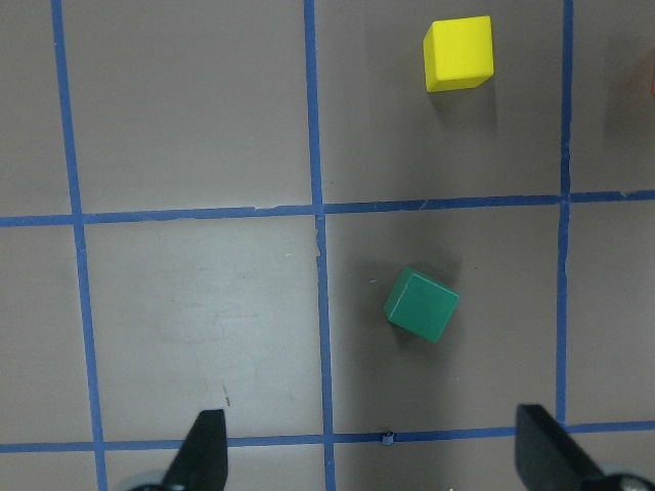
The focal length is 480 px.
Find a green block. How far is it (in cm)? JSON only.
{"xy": [420, 306], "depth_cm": 44.2}
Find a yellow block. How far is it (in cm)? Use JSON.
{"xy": [457, 46], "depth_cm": 41.5}
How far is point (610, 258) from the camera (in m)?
0.476
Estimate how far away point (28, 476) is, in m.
0.531
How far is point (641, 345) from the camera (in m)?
0.494
